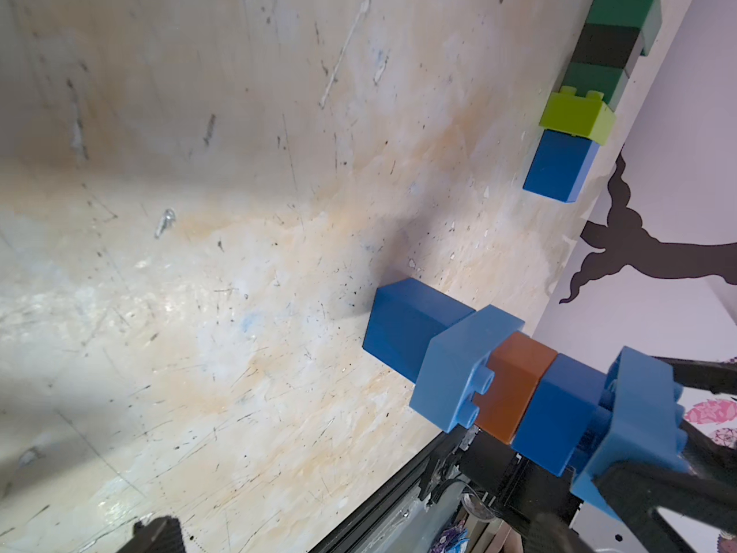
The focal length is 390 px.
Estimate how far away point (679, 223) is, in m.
0.587
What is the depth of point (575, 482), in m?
0.140
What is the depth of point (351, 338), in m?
0.182
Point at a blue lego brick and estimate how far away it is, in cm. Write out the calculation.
Location: (455, 374)
Endpoints: (428, 347), (491, 379)
Span in the image = √((491 − 428)² + (379 − 347)²) = 71 px
True span ≈ 2.6 cm
Distance from the camera = focal length × true span / span in the image = 390 × 2.6 / 71 = 14.3 cm
